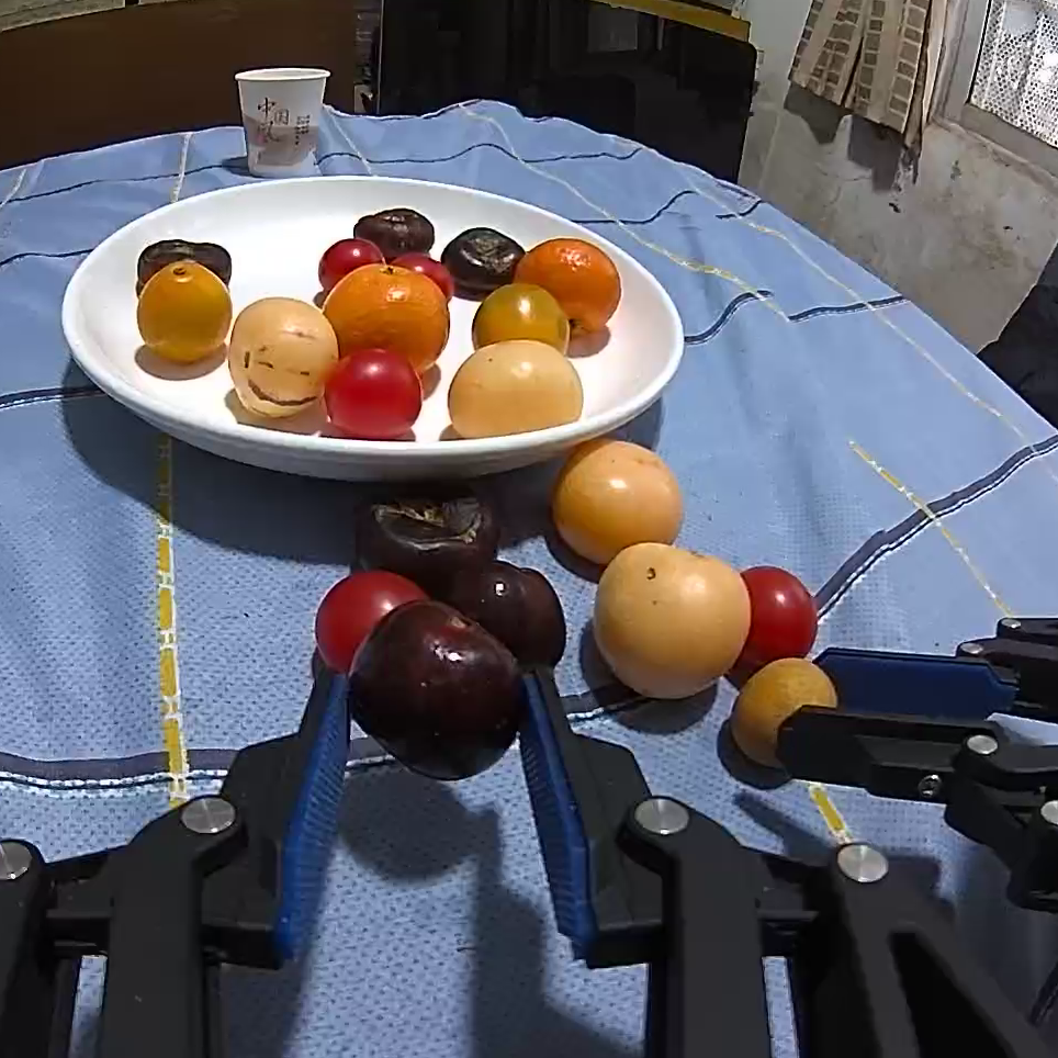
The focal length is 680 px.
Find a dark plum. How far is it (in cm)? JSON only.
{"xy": [437, 701], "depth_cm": 10.7}
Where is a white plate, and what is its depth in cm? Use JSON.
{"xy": [91, 328], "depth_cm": 22.0}
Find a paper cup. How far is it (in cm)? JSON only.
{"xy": [280, 120], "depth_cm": 43.0}
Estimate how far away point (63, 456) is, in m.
0.215
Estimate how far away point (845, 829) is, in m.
0.141
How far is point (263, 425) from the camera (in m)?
0.220
